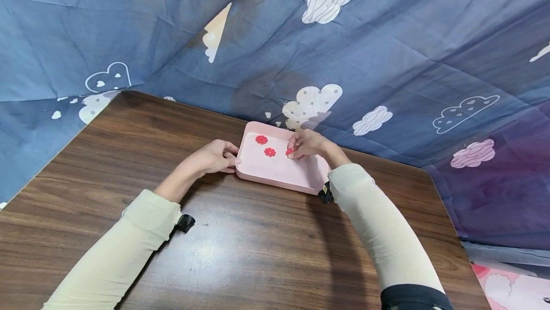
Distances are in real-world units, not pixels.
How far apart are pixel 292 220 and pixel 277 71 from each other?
0.38m

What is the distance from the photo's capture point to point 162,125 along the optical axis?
1.704 ft

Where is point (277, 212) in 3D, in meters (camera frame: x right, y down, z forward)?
(0.024, 0.142, 0.458)

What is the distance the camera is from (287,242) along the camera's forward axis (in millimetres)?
427

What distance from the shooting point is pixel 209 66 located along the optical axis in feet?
1.57

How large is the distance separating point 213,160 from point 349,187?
0.25 meters

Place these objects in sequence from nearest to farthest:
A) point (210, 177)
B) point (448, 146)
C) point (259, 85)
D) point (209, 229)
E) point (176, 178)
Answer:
point (176, 178) → point (209, 229) → point (210, 177) → point (259, 85) → point (448, 146)

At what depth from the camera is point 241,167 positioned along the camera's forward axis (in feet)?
1.66

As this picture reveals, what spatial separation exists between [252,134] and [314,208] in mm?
271

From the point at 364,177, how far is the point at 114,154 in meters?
0.50

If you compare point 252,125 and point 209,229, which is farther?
point 252,125

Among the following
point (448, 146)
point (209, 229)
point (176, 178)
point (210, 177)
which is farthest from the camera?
point (448, 146)

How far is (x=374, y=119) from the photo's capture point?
0.56 meters

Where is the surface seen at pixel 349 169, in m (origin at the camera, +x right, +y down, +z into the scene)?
(0.151, 0.030, 0.374)

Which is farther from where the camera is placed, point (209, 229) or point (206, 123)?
point (206, 123)

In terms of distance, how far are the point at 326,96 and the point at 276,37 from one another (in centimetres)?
19.4

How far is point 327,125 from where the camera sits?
1.939 feet

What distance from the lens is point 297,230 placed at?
447 mm

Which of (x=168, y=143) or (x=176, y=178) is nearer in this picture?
(x=176, y=178)

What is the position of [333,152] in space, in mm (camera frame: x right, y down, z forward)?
(138, -6, 425)

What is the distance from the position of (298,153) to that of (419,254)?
1.063 ft

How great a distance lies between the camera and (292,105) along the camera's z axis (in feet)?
1.85

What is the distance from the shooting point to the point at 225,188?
463 mm
